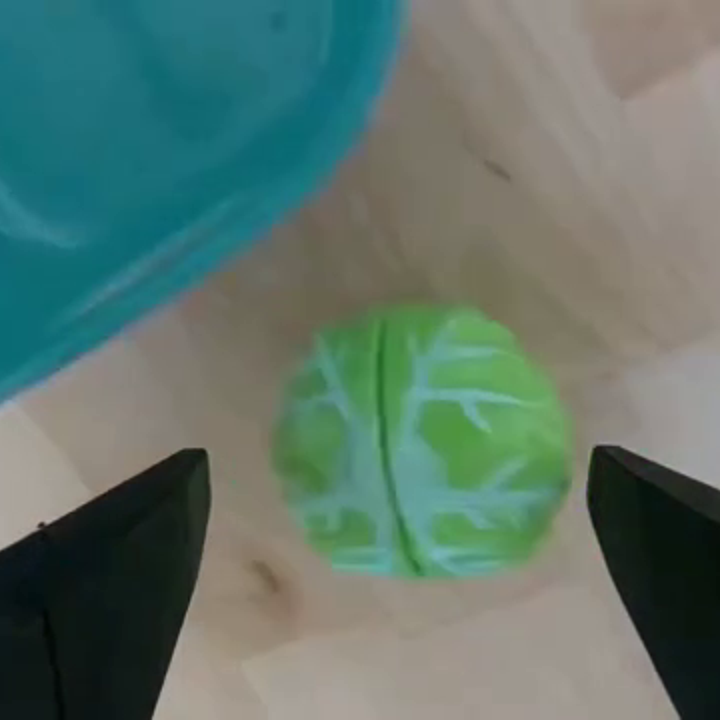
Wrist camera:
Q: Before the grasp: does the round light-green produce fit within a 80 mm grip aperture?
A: yes
